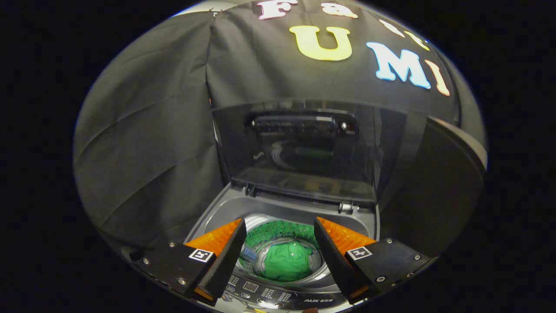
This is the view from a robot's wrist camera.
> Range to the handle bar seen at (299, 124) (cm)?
22.1
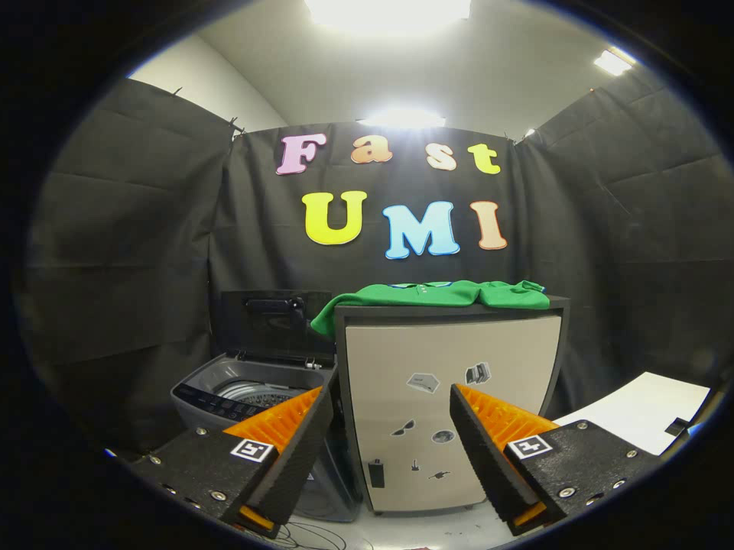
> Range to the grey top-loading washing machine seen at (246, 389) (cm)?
59.3
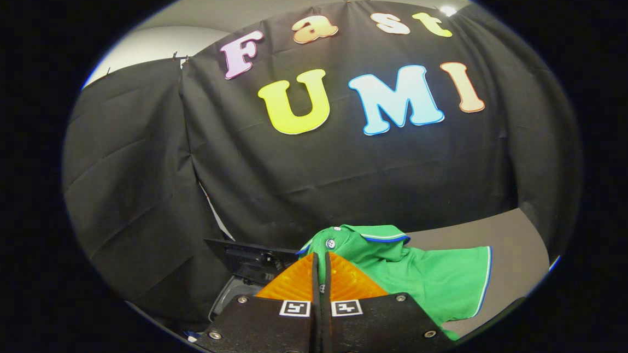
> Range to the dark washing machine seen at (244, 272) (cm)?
47.9
